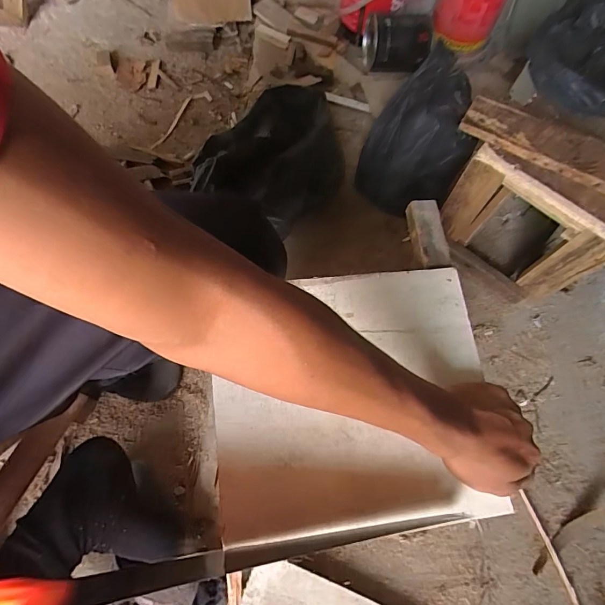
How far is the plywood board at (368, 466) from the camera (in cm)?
38.9
